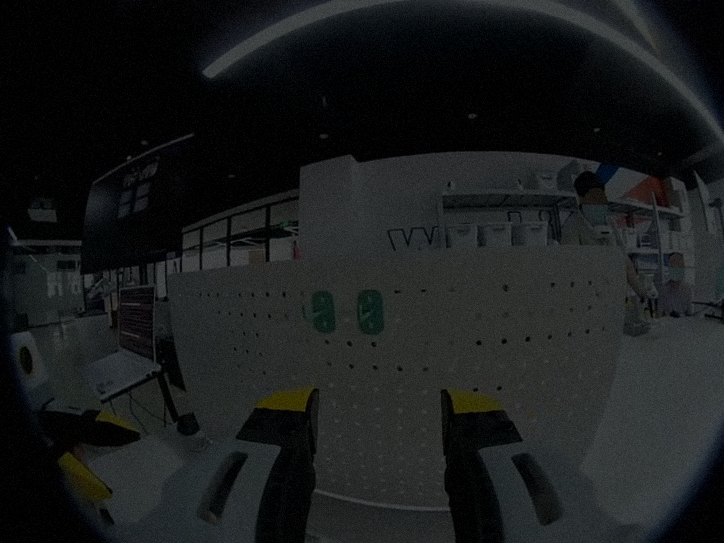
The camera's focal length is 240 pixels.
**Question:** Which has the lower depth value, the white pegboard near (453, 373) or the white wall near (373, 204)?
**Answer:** the white pegboard

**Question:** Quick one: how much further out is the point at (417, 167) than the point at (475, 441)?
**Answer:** 256 cm

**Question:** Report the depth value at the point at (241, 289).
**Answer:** 27 cm

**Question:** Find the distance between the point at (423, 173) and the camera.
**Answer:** 260 cm

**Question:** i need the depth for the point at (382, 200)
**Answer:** 274 cm

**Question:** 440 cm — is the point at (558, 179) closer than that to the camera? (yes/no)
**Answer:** yes

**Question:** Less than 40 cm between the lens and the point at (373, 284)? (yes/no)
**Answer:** yes

